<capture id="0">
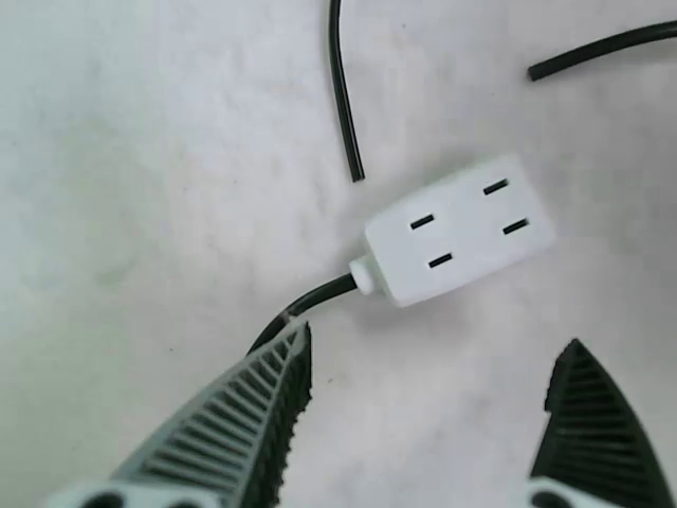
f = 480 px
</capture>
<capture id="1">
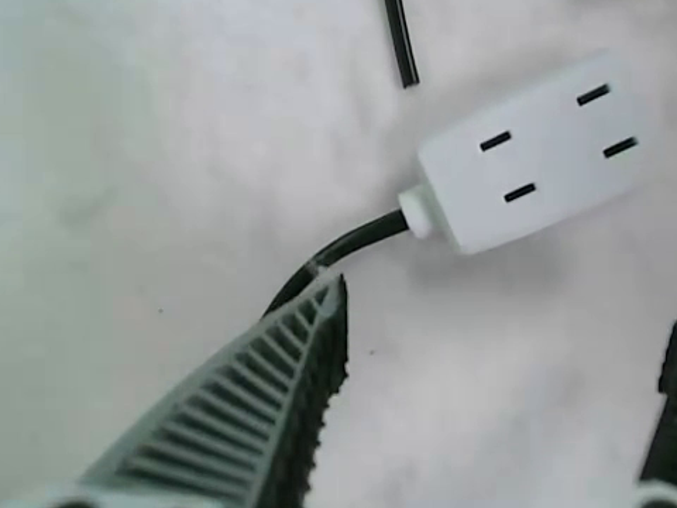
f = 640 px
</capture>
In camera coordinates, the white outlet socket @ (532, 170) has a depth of 12.9 centimeters.
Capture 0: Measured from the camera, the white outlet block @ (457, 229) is 12.9 centimeters away.
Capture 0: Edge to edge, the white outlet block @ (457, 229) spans 2.8 centimeters.
